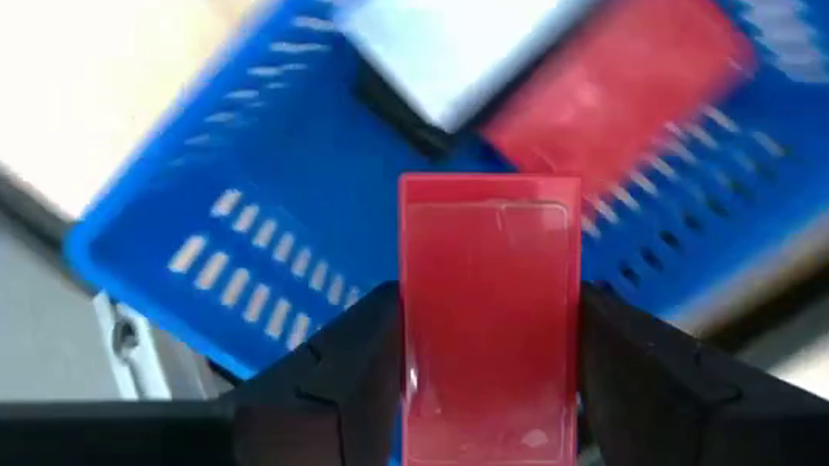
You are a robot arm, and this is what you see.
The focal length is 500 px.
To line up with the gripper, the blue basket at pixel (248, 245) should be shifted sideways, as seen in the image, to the right.
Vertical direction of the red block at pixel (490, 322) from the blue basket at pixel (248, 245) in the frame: down
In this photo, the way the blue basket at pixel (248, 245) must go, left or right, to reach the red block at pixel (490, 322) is right.
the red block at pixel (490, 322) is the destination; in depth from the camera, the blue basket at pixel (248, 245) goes closer
